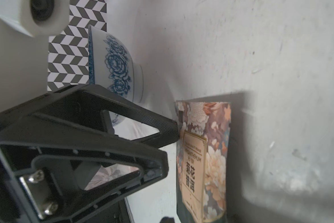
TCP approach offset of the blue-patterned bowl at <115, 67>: 12.7 cm.
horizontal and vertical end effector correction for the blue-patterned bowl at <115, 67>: Left: 7.3 cm / up: 4.0 cm.
